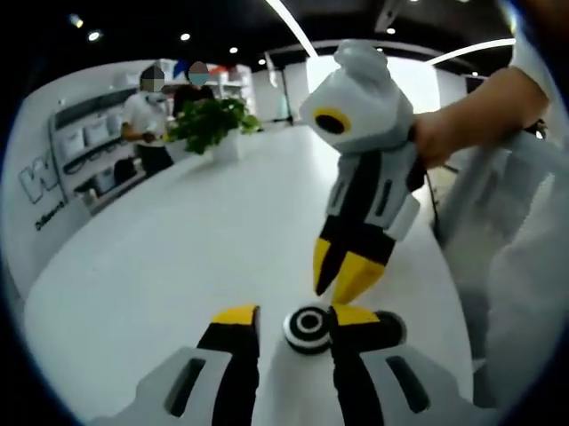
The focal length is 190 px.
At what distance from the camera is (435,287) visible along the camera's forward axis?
0.472 feet

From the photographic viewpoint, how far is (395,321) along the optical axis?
113 millimetres

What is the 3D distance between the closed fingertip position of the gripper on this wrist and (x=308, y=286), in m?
0.068

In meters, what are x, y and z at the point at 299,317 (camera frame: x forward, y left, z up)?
(0.132, -0.007, -0.076)

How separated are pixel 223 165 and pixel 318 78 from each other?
4780mm

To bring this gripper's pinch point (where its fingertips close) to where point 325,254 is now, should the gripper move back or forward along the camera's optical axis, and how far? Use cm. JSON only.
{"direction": "forward", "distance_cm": 3.7}

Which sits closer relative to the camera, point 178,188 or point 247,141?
point 178,188

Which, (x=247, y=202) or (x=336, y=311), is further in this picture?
(x=247, y=202)

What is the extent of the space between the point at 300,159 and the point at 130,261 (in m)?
0.543

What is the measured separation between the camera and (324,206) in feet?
1.026

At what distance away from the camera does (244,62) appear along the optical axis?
137.58 inches

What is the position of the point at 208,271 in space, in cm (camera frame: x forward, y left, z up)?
(21.3, 10.2, -6.5)

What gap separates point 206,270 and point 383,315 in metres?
0.201

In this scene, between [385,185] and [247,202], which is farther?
[247,202]

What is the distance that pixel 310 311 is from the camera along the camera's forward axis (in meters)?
0.135

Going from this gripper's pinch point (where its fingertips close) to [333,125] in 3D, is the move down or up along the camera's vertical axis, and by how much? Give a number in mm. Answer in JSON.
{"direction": "up", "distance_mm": 125}

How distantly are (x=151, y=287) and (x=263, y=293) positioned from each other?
0.160 meters

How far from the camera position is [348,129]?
11.9 centimetres

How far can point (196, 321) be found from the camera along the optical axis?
15.1 centimetres

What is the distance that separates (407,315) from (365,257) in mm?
82

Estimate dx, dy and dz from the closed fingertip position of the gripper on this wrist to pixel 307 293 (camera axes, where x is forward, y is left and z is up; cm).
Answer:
(5.8, -1.3, -1.4)

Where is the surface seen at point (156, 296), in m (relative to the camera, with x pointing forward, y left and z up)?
(0.178, 0.168, -0.098)

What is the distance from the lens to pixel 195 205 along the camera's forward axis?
15.56 inches

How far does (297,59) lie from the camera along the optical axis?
371.3 centimetres

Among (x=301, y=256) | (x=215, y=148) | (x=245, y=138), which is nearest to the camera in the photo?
(x=301, y=256)

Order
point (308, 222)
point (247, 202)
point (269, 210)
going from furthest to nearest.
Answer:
1. point (247, 202)
2. point (269, 210)
3. point (308, 222)

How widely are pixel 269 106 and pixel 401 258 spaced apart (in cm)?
514.4
